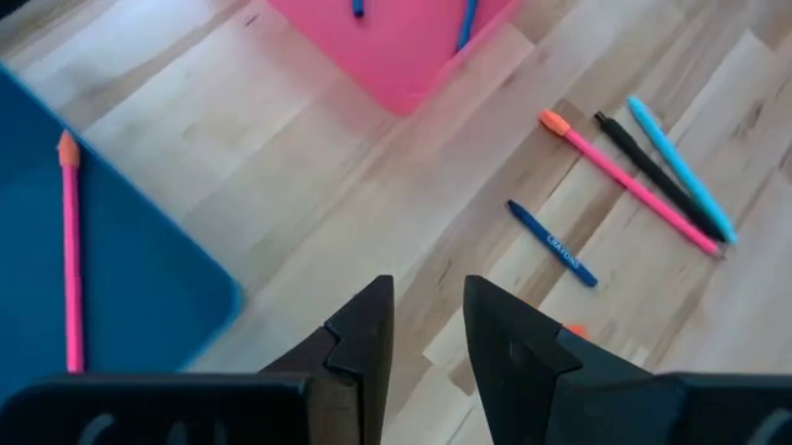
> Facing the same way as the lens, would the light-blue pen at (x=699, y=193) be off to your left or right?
right
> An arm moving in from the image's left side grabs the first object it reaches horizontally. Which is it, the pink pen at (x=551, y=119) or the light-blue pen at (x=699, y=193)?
the pink pen
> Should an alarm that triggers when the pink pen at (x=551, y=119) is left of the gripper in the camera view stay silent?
yes
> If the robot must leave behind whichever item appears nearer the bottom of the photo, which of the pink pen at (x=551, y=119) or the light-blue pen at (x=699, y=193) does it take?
the pink pen
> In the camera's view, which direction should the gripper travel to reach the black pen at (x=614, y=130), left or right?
right
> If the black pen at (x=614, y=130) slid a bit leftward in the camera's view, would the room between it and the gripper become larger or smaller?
smaller
